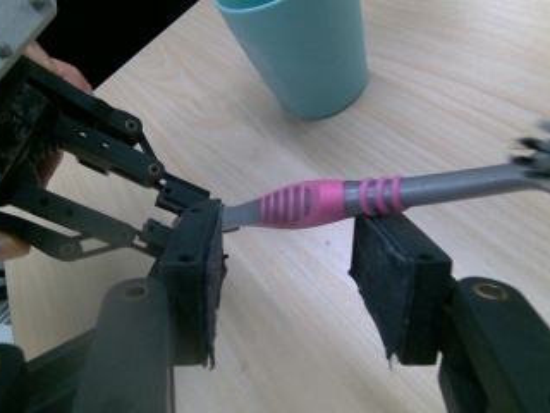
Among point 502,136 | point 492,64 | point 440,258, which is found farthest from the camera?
point 492,64

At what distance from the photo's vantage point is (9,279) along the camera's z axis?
0.332 meters

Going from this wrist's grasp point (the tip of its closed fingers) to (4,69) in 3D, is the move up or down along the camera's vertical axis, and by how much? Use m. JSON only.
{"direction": "up", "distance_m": 0.043}

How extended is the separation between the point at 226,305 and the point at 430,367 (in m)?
0.119

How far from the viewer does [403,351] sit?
0.078 m

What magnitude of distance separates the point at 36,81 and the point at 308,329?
0.579 feet

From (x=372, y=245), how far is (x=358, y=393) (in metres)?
0.123

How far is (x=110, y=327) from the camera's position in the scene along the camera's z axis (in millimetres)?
59

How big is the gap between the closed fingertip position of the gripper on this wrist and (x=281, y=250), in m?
0.128

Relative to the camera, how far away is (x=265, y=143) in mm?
294

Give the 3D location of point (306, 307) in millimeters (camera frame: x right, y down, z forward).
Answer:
(18, 57, 213)

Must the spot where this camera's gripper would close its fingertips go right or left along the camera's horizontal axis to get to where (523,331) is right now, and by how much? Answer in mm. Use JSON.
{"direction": "right", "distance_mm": 36}

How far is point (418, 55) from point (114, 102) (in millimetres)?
332

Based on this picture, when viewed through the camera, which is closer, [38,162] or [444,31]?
[38,162]

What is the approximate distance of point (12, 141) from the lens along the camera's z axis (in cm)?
13.9

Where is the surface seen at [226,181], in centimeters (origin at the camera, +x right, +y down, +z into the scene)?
(-3.8, -1.9, 29.0)

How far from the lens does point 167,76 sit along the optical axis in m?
0.411

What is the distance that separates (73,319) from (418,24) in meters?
0.351

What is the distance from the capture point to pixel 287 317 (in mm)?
214

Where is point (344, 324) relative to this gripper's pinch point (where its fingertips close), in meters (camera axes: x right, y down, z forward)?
(0.034, 0.056, 0.088)

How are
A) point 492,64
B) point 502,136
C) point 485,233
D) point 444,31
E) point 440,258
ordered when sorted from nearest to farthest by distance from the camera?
point 440,258
point 485,233
point 502,136
point 492,64
point 444,31

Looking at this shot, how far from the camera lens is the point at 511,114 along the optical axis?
0.227 metres

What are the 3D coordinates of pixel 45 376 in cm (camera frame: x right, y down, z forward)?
(-3.8, 2.8, 5.9)

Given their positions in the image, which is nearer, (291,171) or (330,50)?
(330,50)

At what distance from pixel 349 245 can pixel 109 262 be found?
0.632ft

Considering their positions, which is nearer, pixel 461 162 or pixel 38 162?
pixel 38 162

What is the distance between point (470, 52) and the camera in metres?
0.262
